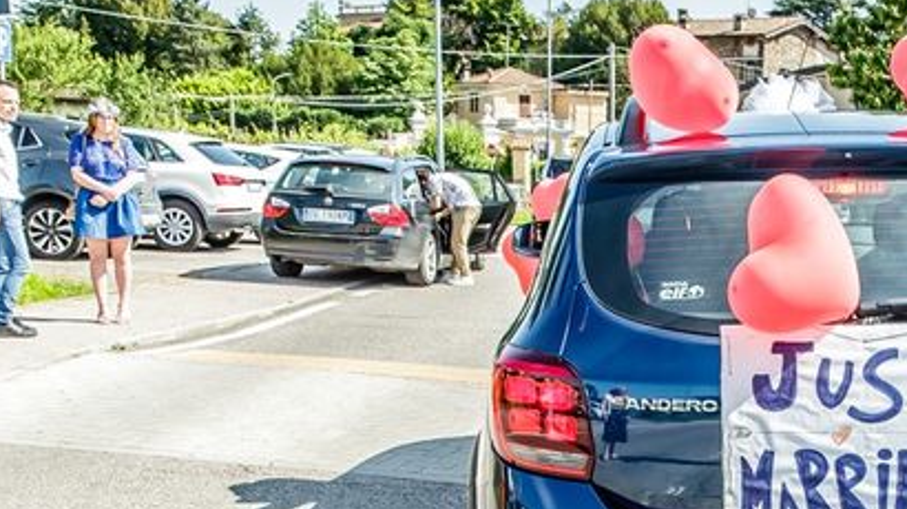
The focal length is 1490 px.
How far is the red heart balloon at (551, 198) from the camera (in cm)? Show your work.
Edges: (560, 174), (544, 222)
Physical span ≈ 25.4 cm
Span in pixels = √((560 − 544)² + (222 − 174)²) = 51 px
Distance from the camera = focal length × physical span / span in pixels = 1490 × 25.4 / 51 = 742.1 cm
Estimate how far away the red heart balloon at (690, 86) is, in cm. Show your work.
Edges: (628, 79), (735, 80)
Physical span ≈ 29.1 cm
Span in pixels = √((735 − 628)² + (80 − 79)²) = 107 px
Distance from the camera = focal length × physical span / span in pixels = 1490 × 29.1 / 107 = 405.2 cm
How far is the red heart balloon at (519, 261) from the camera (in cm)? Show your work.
Edges: (505, 233), (533, 283)
Physical span ≈ 25.4 cm
Span in pixels = √((533 − 505)² + (283 − 233)²) = 57 px
Distance from the camera = focal length × physical span / span in pixels = 1490 × 25.4 / 57 = 664.0 cm
